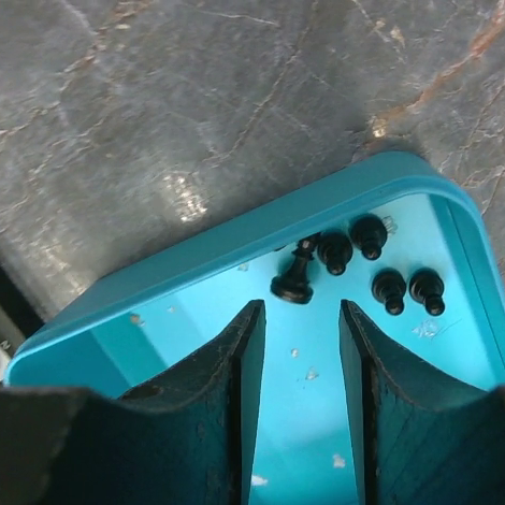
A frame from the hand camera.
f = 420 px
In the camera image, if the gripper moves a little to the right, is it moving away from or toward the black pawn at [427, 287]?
toward
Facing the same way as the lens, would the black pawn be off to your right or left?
right
